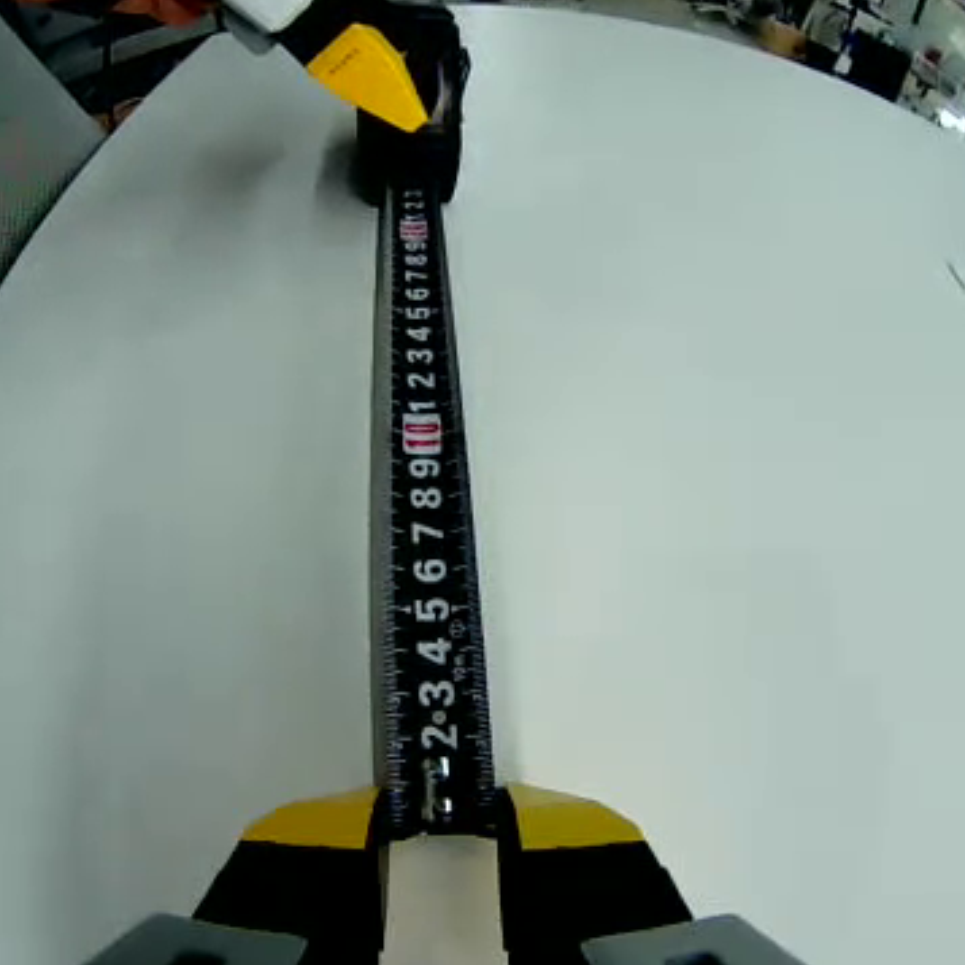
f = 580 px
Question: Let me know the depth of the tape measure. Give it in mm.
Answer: 117mm or so.

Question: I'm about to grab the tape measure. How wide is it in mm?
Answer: Close to 22mm.

